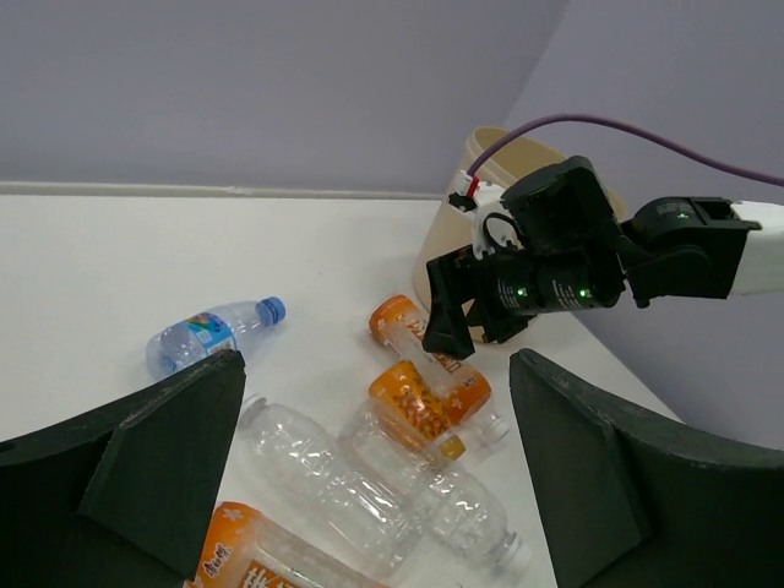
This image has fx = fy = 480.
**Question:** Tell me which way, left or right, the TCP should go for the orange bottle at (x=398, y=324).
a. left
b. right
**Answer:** b

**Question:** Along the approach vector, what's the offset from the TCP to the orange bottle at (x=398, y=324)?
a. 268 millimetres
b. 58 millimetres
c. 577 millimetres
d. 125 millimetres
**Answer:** a

